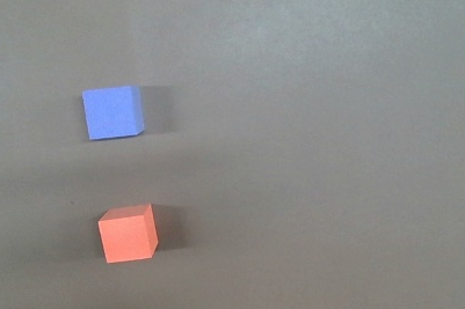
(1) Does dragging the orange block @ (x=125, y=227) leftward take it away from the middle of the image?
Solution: Yes.
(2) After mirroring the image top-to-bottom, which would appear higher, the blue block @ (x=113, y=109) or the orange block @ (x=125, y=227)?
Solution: The orange block.
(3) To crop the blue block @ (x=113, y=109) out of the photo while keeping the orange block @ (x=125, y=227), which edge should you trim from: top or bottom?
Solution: Top.
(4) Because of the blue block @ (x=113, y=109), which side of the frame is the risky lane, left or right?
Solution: Left.
